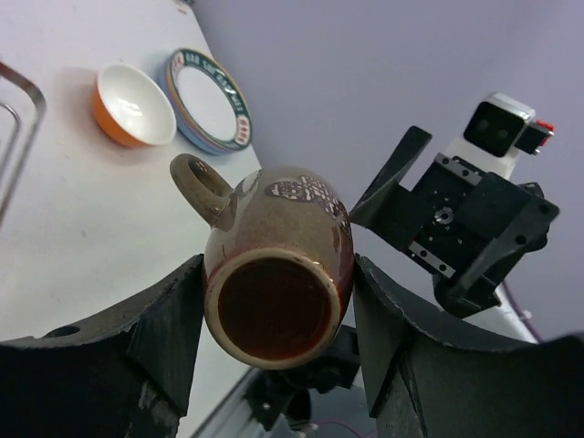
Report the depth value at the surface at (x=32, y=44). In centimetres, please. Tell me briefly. Relative to the camera, the surface at (x=32, y=44) sits at a depth of 42.0 cm.
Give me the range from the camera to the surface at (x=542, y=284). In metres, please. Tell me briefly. From the lens, the surface at (x=542, y=284) is about 0.686 m away.
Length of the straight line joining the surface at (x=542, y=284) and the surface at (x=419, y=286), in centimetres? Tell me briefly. The surface at (x=419, y=286) lies at a distance from the surface at (x=542, y=284) of about 23.0 cm.
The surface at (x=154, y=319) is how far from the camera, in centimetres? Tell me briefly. From the viewpoint of this photo, the surface at (x=154, y=319) is 8.9 cm away.
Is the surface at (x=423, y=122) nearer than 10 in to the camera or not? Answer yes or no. no
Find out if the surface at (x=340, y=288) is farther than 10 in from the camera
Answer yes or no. no
